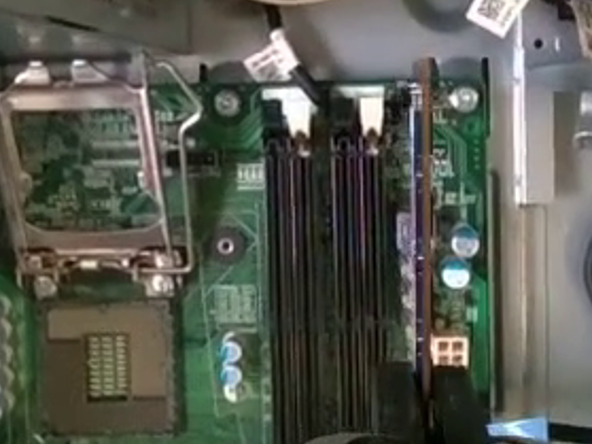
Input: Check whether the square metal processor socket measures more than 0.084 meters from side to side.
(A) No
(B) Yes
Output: (A) No
